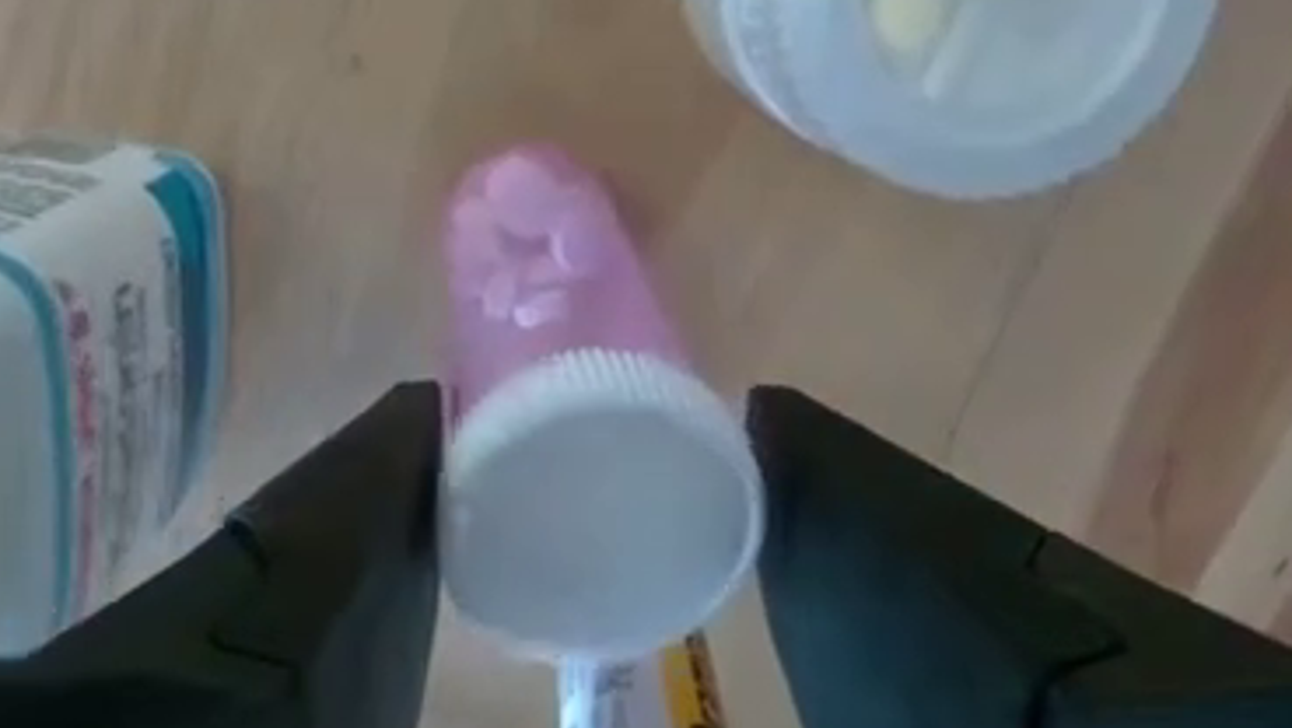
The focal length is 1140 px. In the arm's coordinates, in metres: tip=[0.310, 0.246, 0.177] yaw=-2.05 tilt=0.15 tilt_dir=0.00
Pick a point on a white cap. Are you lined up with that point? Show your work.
White cap: pixel (596, 495)
Going straight down, the gripper lands at: (615, 441)
Offset right in the picture ≈ -0.002 m
Offset up in the picture ≈ 0.004 m
Picture right, in the arm's axes = (cos(yaw), sin(yaw)) = (cos(-2.05), sin(-2.05)) = (-0.461, -0.887)
Picture up, in the arm's axes = (-sin(yaw), cos(yaw)) = (0.887, -0.461)
Move = offset right × picture right + offset up × picture up = -0.002 × (-0.461, -0.887) + 0.004 × (0.887, -0.461) = (0.004, 0.000) m
Goal = tip + move = (0.310, 0.246) + (0.004, 0.000) = (0.314, 0.246) m
Length of the move = √(0.004² + 0.000²) = 0.004 m
Lined up (within 0.02 m)? 0.004 < 0.02, so yes
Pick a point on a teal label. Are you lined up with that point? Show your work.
Teal label: pixel (127, 358)
Going straight down, the gripper lands at: (615, 441)
Offset right in the picture ≈ -0.047 m
Offset up in the picture ≈ 0.008 m
Picture right, in the arm's axes = (cos(yaw), sin(yaw)) = (cos(-2.05), sin(-2.05)) = (-0.461, -0.887)
Picture up, in the arm's axes = (-sin(yaw), cos(yaw)) = (0.887, -0.461)
Move = offset right × picture right + offset up × picture up = -0.047 × (-0.461, -0.887) + 0.008 × (0.887, -0.461) = (0.029, 0.038) m
Goal = tip + move = (0.310, 0.246) + (0.029, 0.038) = (0.339, 0.284) m
Length of the move = √(0.029² + 0.038²) = 0.048 m
Lined up (within 0.02 m)? 0.048 ≥ 0.02, so no
